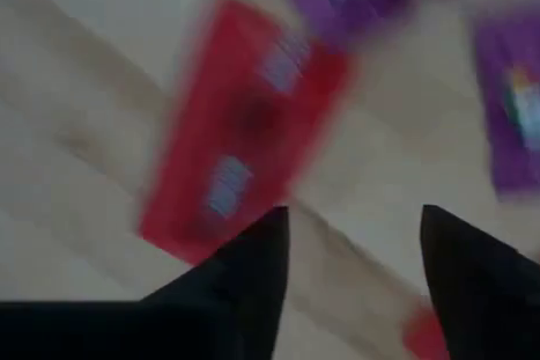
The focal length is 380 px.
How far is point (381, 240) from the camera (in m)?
0.165
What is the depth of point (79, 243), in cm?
18.4
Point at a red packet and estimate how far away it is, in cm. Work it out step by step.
Pixel: (267, 82)
Edge pixels: (177, 113), (296, 173)
Size in the image = √((296 - 177)² + (173 - 113)²) = 133 px
Physical size ≈ 5.5 cm
Depth = focal length × physical size / size in the image = 380 × 5.5 / 133 = 15.7 cm
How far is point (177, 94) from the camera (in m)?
0.154
